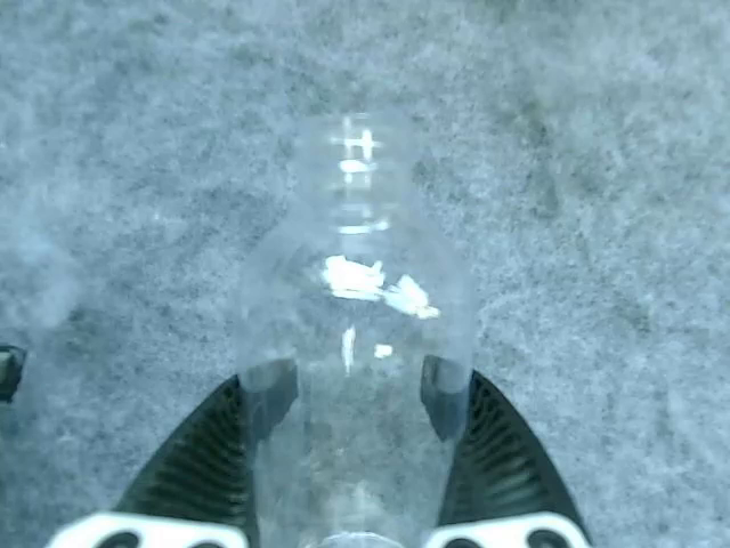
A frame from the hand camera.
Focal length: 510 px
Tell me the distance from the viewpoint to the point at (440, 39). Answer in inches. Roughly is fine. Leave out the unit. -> 5
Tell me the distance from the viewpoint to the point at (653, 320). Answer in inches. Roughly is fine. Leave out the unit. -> 5
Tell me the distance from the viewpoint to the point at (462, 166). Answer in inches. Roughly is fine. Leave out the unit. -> 5
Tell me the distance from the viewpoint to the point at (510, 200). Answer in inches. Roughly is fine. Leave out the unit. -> 5
